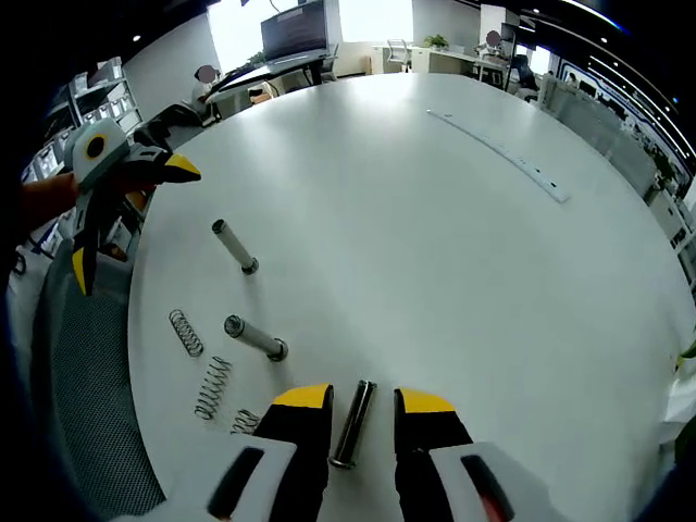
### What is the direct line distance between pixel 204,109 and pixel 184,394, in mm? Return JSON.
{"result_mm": 3192}

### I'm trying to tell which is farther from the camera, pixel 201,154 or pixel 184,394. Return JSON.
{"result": "pixel 201,154"}

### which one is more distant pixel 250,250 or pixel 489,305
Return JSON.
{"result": "pixel 250,250"}

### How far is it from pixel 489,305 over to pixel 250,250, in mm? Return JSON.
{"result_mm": 215}

